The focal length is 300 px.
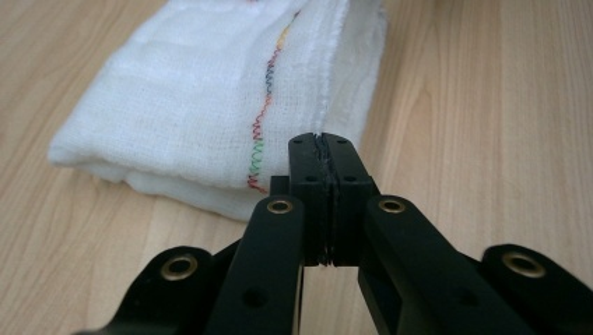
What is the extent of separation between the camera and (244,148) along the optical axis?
12.1 cm

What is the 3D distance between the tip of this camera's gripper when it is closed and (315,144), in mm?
17

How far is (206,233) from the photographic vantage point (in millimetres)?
142

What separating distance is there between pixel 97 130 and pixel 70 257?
2.47 inches

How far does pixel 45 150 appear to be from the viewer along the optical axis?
0.559 feet

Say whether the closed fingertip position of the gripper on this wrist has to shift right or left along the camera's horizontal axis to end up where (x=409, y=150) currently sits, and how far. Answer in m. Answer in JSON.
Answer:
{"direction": "right", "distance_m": 0.046}

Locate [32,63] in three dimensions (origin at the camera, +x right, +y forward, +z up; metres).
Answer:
(-0.176, 0.201, 0.070)

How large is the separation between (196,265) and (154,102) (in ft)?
0.333

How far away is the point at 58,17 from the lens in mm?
219

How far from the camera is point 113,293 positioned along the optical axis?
0.134 meters

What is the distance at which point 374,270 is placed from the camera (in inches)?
2.98

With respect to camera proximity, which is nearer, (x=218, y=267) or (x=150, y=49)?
(x=218, y=267)

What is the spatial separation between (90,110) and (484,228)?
0.603 feet

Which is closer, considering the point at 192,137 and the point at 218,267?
the point at 218,267

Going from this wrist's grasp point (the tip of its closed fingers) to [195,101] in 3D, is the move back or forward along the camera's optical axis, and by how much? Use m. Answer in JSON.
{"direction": "forward", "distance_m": 0.023}

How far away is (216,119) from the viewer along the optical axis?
129 millimetres

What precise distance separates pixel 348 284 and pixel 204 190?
0.246 feet

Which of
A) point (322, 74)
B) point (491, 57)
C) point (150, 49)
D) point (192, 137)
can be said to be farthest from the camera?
point (491, 57)

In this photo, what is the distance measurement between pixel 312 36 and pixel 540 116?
127mm

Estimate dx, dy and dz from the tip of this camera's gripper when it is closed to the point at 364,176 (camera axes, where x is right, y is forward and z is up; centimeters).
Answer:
(0.8, -3.1, 0.0)

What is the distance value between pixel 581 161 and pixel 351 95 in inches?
4.40

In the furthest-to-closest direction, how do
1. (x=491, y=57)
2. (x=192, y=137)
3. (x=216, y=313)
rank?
(x=491, y=57)
(x=192, y=137)
(x=216, y=313)

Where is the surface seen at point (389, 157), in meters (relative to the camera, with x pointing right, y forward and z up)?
(0.046, 0.151, 0.005)

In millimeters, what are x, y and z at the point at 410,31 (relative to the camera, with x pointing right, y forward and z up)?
(70, 185, 84)

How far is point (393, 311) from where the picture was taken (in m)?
0.067

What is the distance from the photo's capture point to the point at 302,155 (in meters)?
0.091

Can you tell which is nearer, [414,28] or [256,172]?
[256,172]
